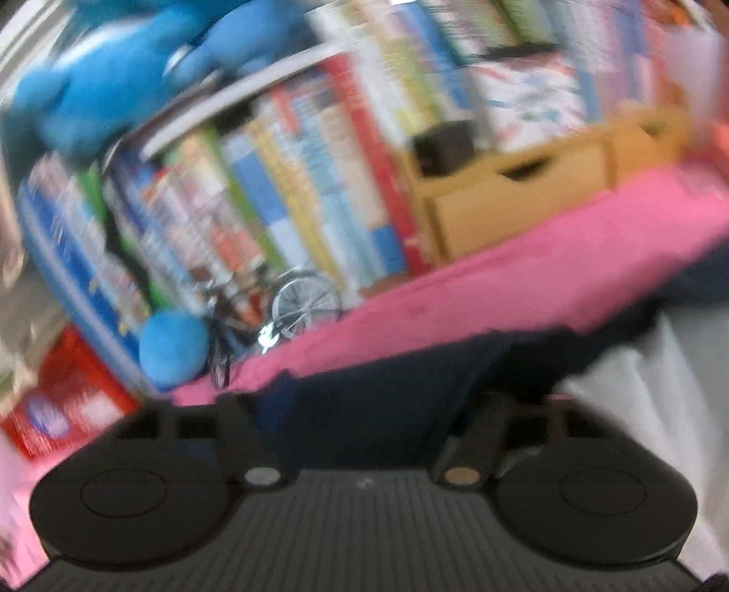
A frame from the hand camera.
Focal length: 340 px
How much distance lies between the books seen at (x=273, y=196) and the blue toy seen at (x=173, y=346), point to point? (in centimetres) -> 17.3
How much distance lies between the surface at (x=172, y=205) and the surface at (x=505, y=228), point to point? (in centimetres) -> 33.0
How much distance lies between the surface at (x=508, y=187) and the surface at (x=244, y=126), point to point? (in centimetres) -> 26.3
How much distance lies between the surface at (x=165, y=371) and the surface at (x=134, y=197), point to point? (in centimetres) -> 16.7
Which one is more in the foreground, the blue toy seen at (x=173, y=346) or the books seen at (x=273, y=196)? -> blue toy
